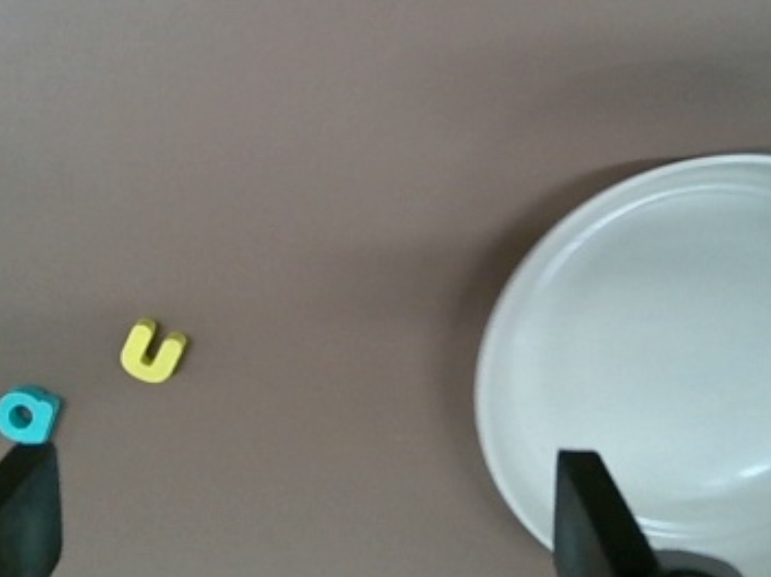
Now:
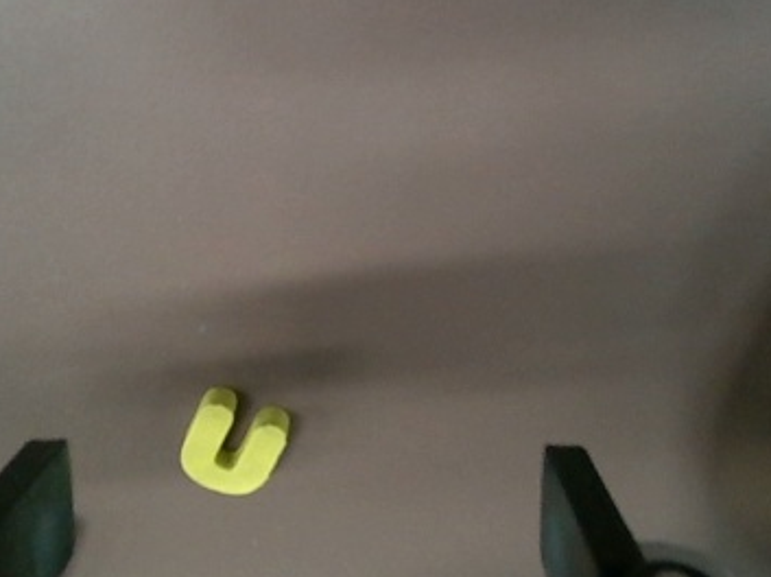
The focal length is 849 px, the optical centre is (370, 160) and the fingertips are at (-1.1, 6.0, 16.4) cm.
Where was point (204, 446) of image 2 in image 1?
[134, 351]
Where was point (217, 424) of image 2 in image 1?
[142, 338]
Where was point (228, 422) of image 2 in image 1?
[149, 337]
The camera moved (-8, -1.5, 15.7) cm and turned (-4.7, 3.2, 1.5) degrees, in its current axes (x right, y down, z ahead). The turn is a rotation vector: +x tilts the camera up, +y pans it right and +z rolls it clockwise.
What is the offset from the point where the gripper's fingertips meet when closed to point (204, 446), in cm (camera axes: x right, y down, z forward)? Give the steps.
In image 1: (134, 351)
Lens distortion: small
Corrected for the turn = (134, 351) rotated by (4.7, -3.2, -1.5) degrees = (90, 288)
Disparity in y = 288 - 446 = -158 px
Pixels from centre = 288 - 160 = 128 px
Depth = (focal length * move down - pixels from centre * move ahead) / disparity = (849 * (-1.5) - 128 * 15.7) / (-158) = (-1273.5 - 2009.6) / (-158) = -3283.1 / (-158) = 20.8 cm
Right of the camera = (x - centre x) * depth / focal length = (204 - 370) * 20.8 / 849 = -4.1 cm
Down from the camera = (y - centre y) * depth / focal length = (446 - 160) * 20.8 / 849 = 7.0 cm
Offset = (right, down, depth) - fingertips = (-4.1, 7.0, 20.8) - (-1.1, 6.0, 16.4) = (-3.0, 1.0, 4.4) cm
Between the fingers? no
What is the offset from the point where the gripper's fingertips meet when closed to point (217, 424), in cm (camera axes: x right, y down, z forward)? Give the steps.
In image 1: (142, 338)
Lens distortion: small
Corrected for the turn = (142, 338) rotated by (4.7, -3.2, -1.5) degrees = (98, 275)
Disparity in y = 275 - 424 = -149 px
Pixels from centre = 275 - 160 = 115 px
Depth = (focal length * move down - pixels from centre * move ahead) / disparity = (849 * (-1.5) - 115 * 15.7) / (-149) = (-1273.5 - 1805.5) / (-149) = -3079 / (-149) = 20.7 cm
Right of the camera = (x - centre x) * depth / focal length = (217 - 370) * 20.7 / 849 = -3.7 cm
Down from the camera = (y - centre y) * depth / focal length = (424 - 160) * 20.7 / 849 = 6.4 cm
Offset = (right, down, depth) - fingertips = (-3.7, 6.4, 20.7) - (-1.1, 6.0, 16.4) = (-2.6, 0.4, 4.3) cm
Between the fingers? no
